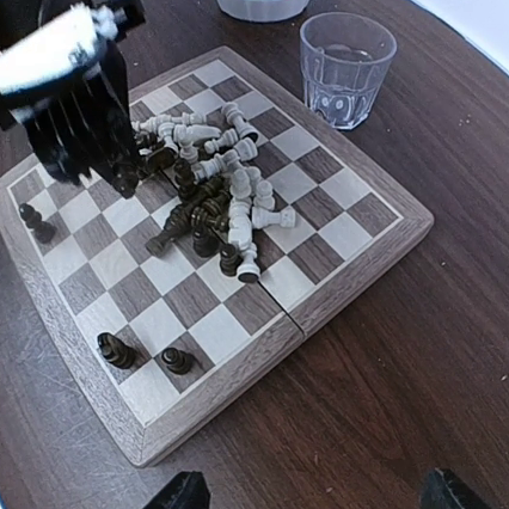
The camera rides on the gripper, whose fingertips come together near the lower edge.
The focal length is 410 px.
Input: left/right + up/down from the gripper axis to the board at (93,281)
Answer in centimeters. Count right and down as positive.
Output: [-15.7, 2.2]
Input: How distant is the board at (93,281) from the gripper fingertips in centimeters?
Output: 23.9
